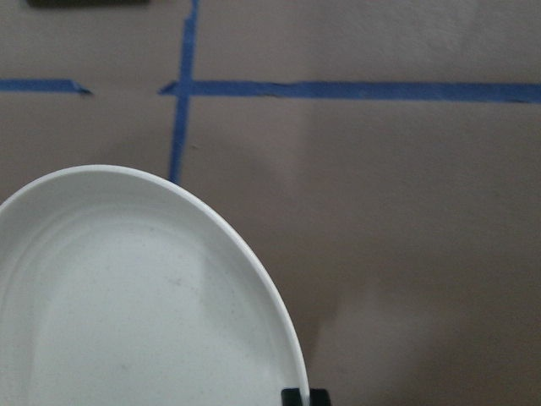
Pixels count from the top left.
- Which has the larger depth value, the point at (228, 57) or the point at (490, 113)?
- The point at (228, 57).
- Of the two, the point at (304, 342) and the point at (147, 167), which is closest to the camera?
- The point at (304, 342).
